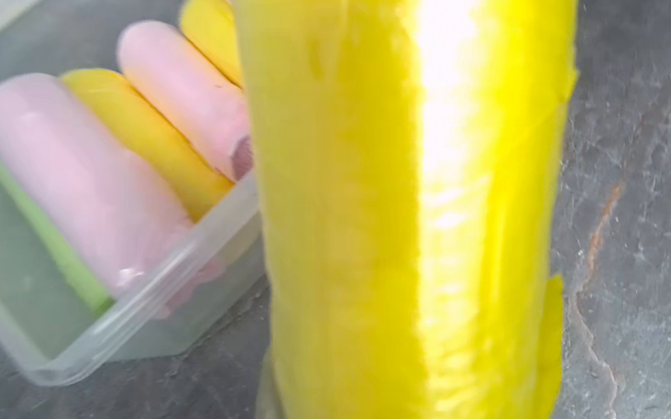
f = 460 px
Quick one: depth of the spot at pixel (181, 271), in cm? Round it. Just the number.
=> 21
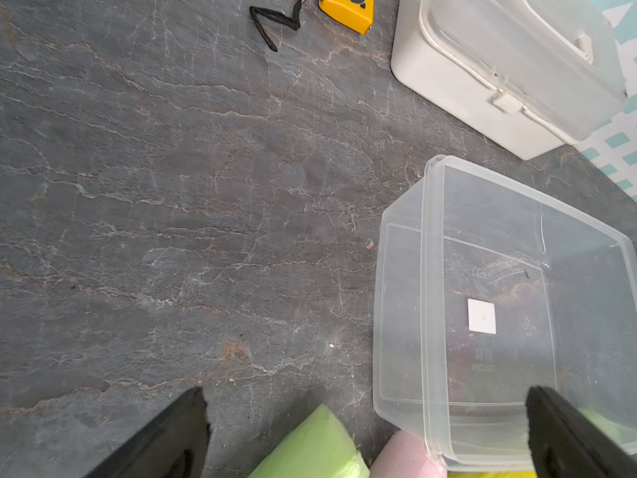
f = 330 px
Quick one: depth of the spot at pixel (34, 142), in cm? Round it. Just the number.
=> 22
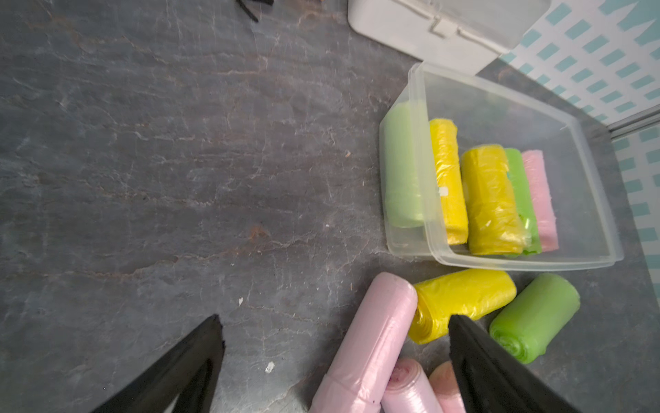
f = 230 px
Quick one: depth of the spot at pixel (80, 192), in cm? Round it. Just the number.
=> 19
